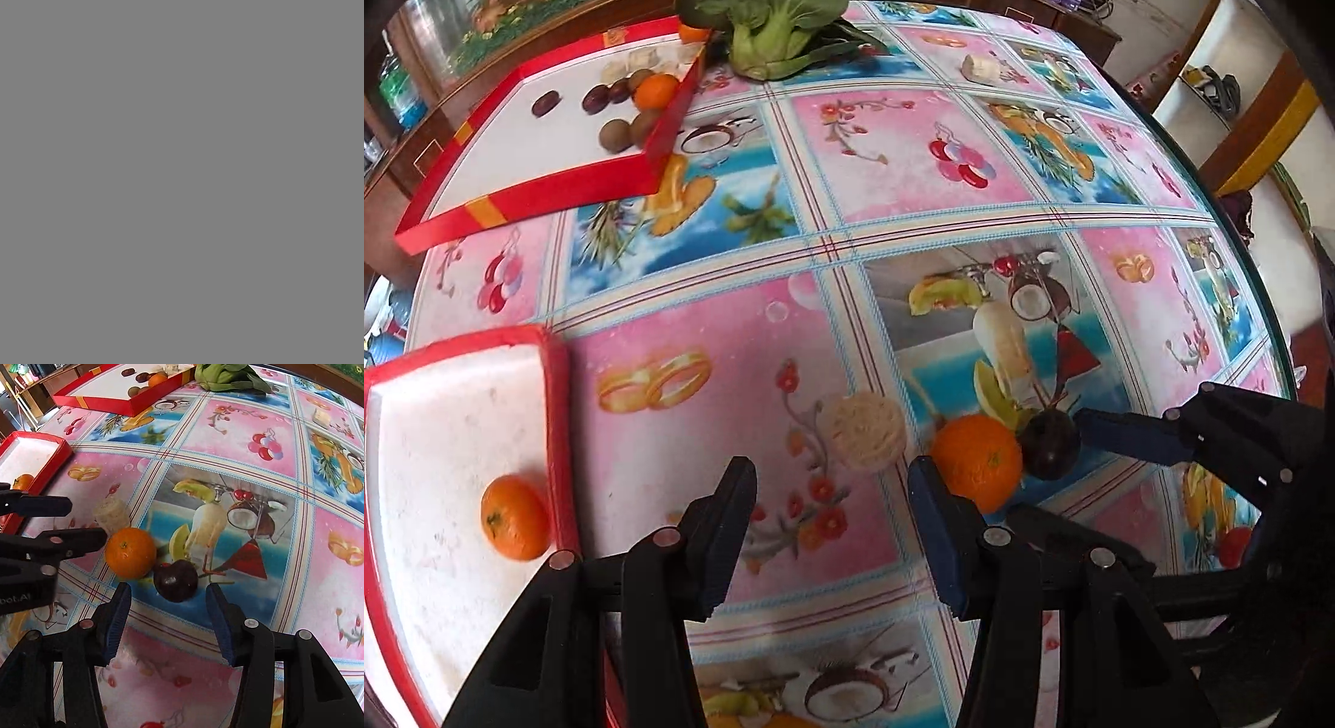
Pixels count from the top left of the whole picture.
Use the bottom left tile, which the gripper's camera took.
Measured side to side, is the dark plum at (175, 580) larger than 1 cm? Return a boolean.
True
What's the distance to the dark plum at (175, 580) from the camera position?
Approx. 11 cm
